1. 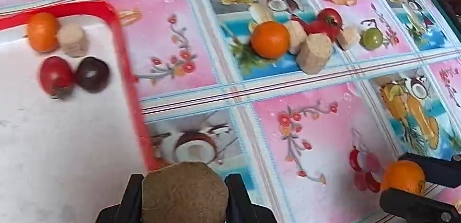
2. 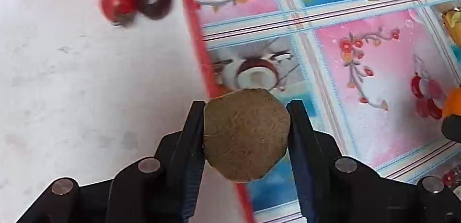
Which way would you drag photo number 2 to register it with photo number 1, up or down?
down
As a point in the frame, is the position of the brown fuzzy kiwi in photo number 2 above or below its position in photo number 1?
above
